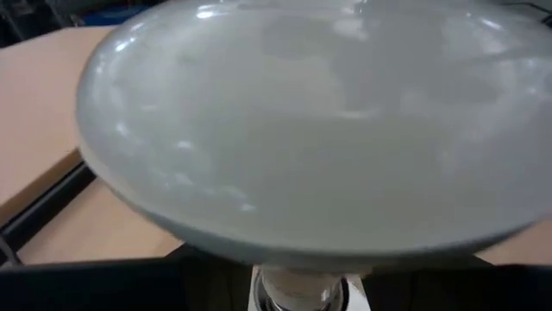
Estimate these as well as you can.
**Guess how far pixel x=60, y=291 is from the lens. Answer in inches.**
Approximately 1.4 inches.

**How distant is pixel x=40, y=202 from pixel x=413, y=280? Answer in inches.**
About 13.1 inches, straight-line.

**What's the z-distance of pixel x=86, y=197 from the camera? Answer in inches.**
It's roughly 11.1 inches from the lens.

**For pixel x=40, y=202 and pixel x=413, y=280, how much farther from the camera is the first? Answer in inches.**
by 8.1 inches

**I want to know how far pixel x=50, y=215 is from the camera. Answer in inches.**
The depth is 10.4 inches.

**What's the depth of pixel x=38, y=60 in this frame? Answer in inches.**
Approximately 26.7 inches.

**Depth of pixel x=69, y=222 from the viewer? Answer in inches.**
Roughly 10.2 inches from the viewpoint.

